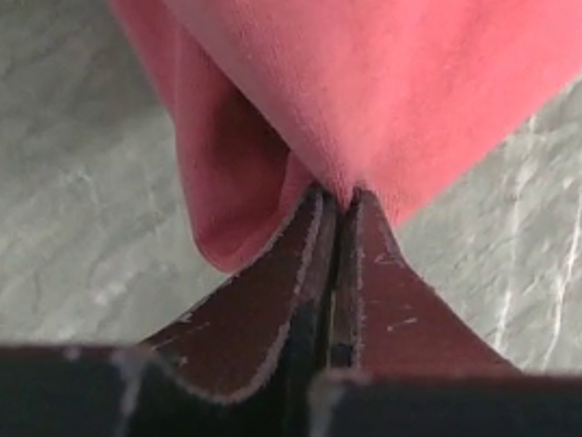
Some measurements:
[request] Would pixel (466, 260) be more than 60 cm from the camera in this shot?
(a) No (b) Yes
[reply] (a)
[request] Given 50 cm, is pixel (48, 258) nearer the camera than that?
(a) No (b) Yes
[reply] (b)
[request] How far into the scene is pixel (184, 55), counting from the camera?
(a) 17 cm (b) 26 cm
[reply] (a)
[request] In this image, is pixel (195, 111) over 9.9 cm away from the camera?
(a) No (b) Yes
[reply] (b)
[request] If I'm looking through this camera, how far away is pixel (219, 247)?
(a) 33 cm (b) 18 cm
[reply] (b)
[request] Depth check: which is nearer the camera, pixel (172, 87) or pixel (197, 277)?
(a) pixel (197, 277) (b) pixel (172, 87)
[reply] (b)
